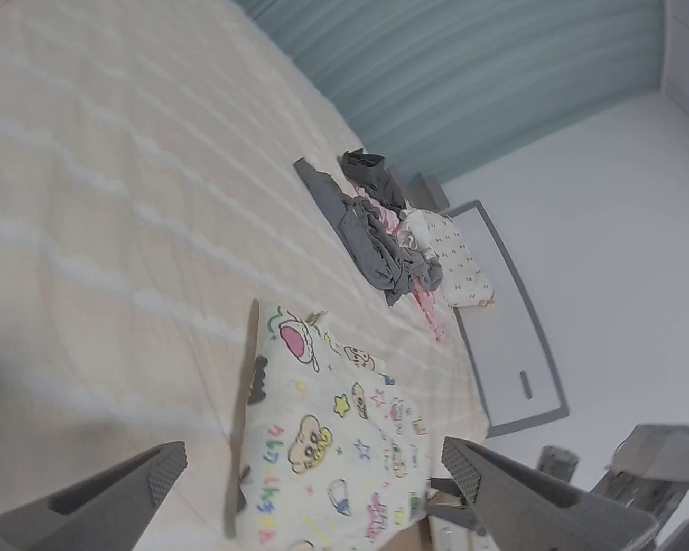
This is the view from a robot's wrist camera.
[request] Tell me which of point x=254, y=316 and point x=376, y=92 sits nearer to the lens.
[reply] point x=254, y=316
[request] Range to point x=255, y=111 in m?
[reply] 0.452
[request] Range to point x=114, y=217 in m?
[reply] 0.164
